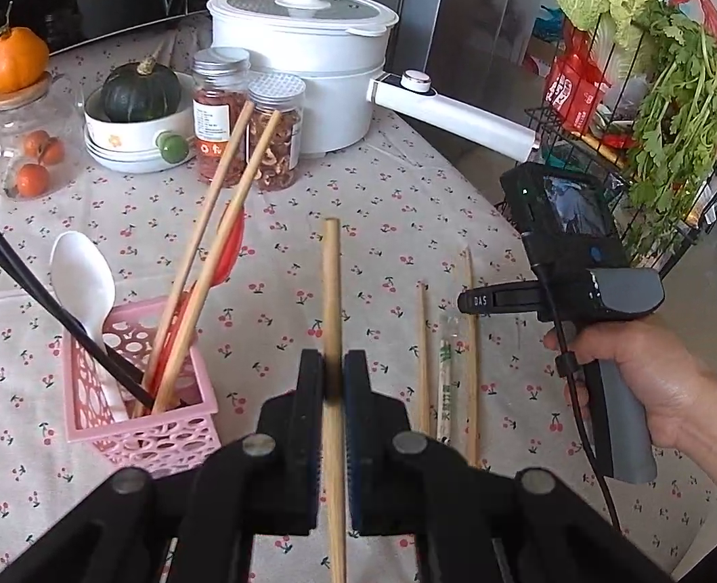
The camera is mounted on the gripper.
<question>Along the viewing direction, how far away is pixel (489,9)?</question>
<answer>721 mm</answer>
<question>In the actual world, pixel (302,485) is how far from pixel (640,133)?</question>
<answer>421 mm</answer>
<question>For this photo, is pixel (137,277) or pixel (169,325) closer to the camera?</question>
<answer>Pixel (169,325)</answer>
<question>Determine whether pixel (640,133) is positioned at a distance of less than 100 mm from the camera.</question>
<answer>No</answer>
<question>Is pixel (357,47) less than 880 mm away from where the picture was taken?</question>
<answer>Yes</answer>
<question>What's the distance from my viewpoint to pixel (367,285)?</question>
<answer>380 mm</answer>
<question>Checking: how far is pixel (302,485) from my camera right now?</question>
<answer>69 mm</answer>
